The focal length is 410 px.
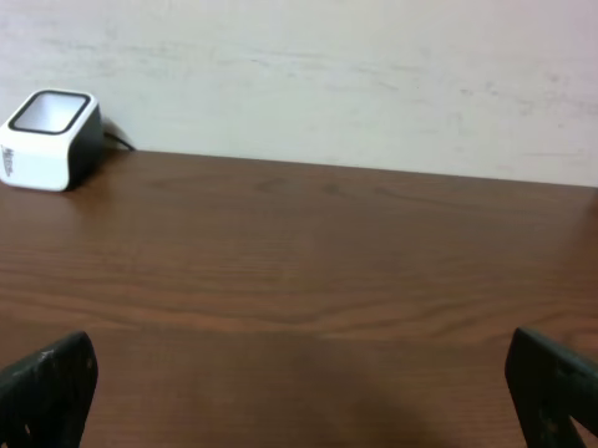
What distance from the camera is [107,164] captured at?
52.9 centimetres

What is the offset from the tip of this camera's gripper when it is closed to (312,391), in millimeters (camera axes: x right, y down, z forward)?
(10, 78, 175)

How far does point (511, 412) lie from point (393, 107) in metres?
0.405

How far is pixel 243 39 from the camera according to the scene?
0.509 metres

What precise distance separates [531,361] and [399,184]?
490 mm

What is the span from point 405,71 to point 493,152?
0.601 feet

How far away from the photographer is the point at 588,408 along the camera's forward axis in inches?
2.79

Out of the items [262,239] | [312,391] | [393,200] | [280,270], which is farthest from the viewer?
[393,200]

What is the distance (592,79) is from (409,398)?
1.716 feet

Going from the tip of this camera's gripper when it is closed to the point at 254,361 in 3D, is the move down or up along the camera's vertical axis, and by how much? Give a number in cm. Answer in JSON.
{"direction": "down", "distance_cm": 6.3}

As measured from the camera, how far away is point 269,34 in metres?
0.508

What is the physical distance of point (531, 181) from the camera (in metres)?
0.614

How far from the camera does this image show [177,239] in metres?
0.405

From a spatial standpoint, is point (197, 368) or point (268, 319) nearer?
point (197, 368)

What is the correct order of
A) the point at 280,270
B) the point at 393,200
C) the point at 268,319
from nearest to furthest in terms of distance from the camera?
the point at 268,319 → the point at 280,270 → the point at 393,200

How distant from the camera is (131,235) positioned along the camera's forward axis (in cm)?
40.1

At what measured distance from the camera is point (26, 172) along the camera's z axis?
0.445m

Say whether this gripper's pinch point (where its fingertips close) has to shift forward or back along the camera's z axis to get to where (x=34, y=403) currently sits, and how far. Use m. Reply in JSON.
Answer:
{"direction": "back", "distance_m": 0.025}

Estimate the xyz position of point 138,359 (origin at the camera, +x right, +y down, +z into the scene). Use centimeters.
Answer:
(-11.1, 9.4, 27.8)

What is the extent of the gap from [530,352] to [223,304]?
0.273 m

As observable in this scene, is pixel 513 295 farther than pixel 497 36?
No

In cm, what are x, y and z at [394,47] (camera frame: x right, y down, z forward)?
(12.3, -22.7, 51.8)

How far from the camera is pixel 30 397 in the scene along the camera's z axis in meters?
0.070

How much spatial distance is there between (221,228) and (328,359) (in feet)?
0.632

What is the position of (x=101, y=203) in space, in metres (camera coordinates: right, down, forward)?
(-0.221, -0.023, 0.449)

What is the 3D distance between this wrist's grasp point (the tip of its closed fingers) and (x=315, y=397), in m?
0.190

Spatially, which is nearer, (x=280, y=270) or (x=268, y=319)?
(x=268, y=319)
